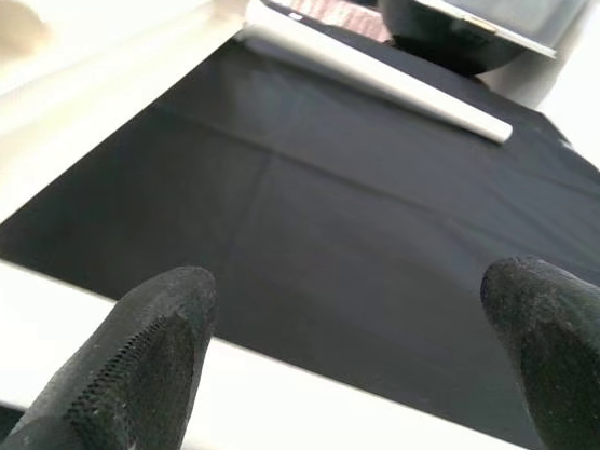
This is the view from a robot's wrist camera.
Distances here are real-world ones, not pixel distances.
<question>How far is the point at (365, 41) to the point at (351, 200)? Answer in a sentence.</question>
<answer>The distance separating the point at (365, 41) and the point at (351, 200) is roughly 58 centimetres.</answer>
<question>Which sits further from the lens, the point at (338, 44) or the point at (344, 195)? Answer in a sentence.</question>
<answer>Ranking the point at (344, 195) and the point at (338, 44) by depth, the farther comes out as the point at (338, 44).</answer>
<question>Looking at this photo, what's the depth of the point at (427, 11)? Answer in a sentence.</question>
<answer>The point at (427, 11) appears at a camera distance of 90 centimetres.</answer>
<question>Tell me the distance from the viewpoint to the point at (210, 78). Answer in a sentence.</question>
<answer>The point at (210, 78) is at a depth of 47 centimetres.</answer>
<question>Checking: how far is the point at (427, 11) from the point at (344, 195)? Answer in a sentence.</question>
<answer>The 3D distance between the point at (427, 11) and the point at (344, 195) comes to 71 centimetres.</answer>
<question>What's the distance to the point at (365, 41) from the camera position? Answer in a sentence.</question>
<answer>The z-distance from the camera to the point at (365, 41) is 84 centimetres.</answer>
